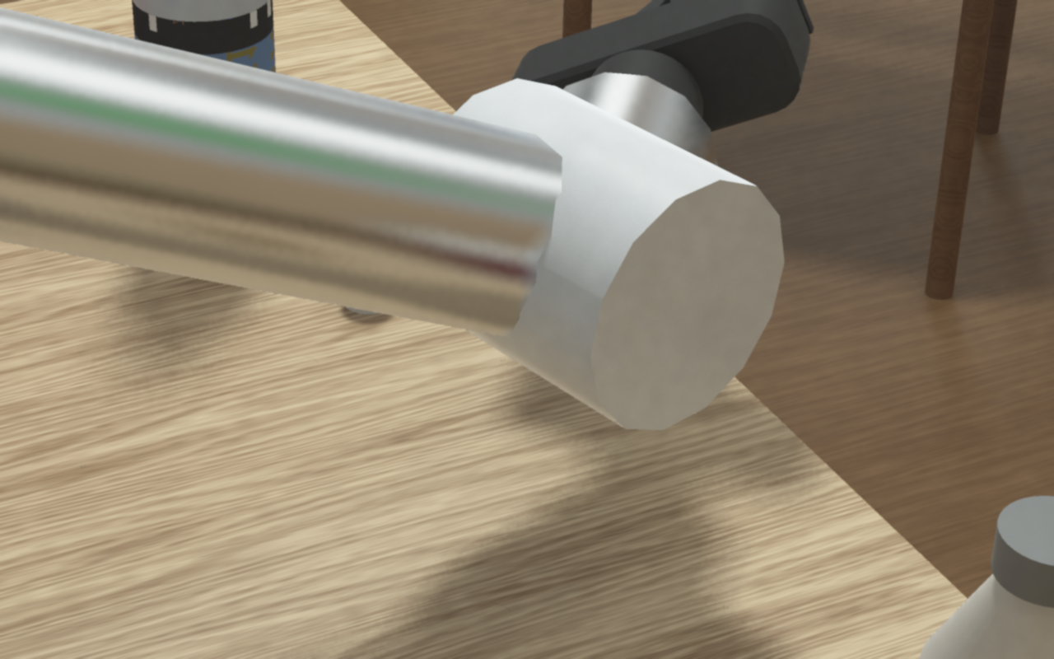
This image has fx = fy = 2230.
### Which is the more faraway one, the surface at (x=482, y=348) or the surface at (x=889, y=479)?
surface at (x=889, y=479)

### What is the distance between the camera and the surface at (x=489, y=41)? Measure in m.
2.695

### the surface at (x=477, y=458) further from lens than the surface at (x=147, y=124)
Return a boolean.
true

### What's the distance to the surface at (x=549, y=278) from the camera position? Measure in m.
0.717

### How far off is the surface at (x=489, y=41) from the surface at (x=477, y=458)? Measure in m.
1.871

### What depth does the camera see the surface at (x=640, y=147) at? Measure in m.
0.736

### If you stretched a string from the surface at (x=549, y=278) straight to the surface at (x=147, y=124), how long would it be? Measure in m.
0.140

